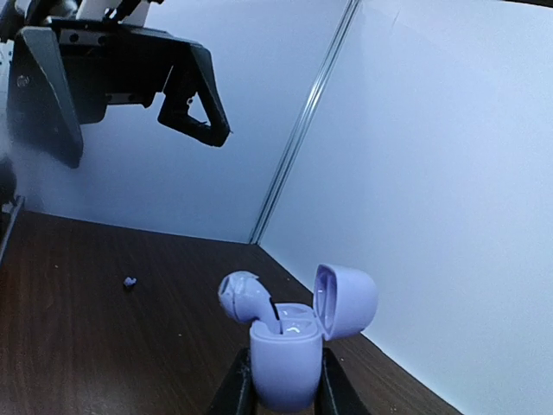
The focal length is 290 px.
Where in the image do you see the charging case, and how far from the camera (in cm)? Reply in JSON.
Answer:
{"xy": [287, 367], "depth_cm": 6.5}

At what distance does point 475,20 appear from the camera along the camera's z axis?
1.767 feet

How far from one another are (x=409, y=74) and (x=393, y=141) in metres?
0.197

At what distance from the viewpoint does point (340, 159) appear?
805mm

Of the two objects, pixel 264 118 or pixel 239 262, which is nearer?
pixel 239 262

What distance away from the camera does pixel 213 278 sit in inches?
24.32

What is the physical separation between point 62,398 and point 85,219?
0.521 m

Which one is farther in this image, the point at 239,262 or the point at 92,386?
the point at 239,262

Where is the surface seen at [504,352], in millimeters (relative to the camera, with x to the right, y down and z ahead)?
(439, 288, 408)

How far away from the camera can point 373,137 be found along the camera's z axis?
738mm

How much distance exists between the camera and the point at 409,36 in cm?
68.5

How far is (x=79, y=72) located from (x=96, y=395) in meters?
0.316

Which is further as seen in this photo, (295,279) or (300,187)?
(300,187)

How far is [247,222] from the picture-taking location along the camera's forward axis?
958 millimetres

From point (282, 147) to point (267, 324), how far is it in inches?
34.47

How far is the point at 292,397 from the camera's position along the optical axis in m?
0.066

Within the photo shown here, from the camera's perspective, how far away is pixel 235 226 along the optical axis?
93.4 centimetres

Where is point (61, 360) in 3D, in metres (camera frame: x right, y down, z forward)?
(-0.258, 0.183, 0.244)
